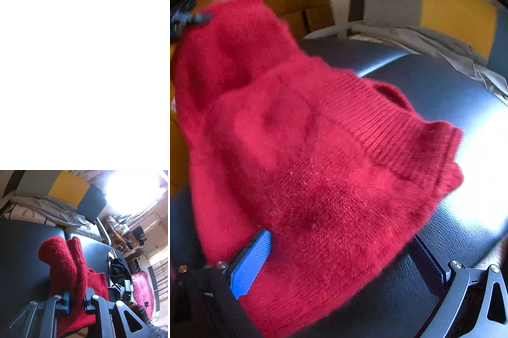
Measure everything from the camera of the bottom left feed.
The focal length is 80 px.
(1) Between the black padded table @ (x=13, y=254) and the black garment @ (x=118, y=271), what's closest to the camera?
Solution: black padded table
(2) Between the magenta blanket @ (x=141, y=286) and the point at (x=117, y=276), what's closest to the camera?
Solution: point at (x=117, y=276)
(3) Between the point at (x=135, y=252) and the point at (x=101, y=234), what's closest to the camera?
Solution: point at (x=101, y=234)
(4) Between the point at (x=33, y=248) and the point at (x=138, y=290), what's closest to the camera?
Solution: point at (x=33, y=248)
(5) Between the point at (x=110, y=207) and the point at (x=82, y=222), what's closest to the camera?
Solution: point at (x=82, y=222)
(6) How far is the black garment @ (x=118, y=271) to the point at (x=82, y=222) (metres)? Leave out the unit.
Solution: 0.614
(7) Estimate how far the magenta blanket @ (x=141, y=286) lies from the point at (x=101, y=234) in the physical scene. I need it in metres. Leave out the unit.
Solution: 1.157
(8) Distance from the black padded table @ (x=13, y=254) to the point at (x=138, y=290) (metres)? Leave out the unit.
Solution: 1.499
